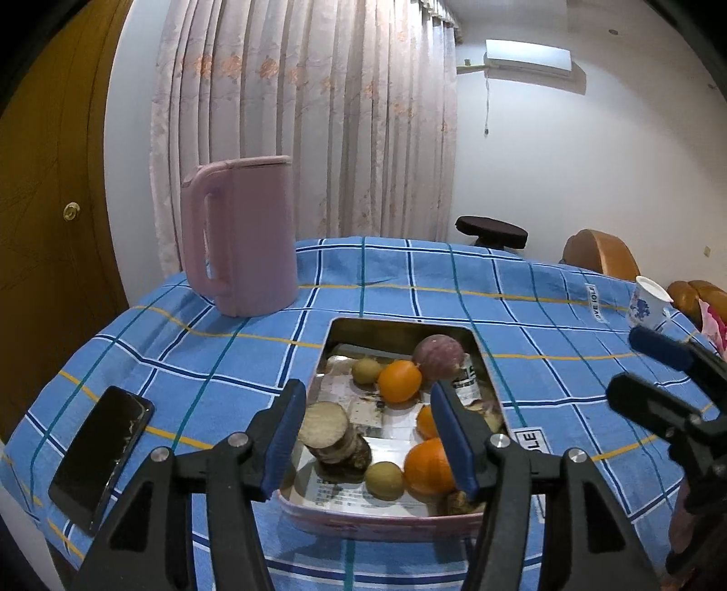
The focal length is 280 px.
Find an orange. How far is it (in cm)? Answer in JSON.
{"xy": [427, 473], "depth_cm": 15.2}
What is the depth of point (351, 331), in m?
0.294
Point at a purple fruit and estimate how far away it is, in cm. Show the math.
Pixel: (437, 356)
Edge pixels: (412, 357), (464, 357)
Apparent size = 464 − 412 = 52 px
Actual size ≈ 4.9 cm
Distance from the camera = focal length × actual size / apparent size = 280 × 4.9 / 52 = 26.4 cm
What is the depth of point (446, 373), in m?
0.242
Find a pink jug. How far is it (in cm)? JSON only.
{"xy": [246, 220], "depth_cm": 31.4}
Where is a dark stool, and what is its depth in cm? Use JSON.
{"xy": [498, 234], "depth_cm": 192.4}
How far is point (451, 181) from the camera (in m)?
2.356
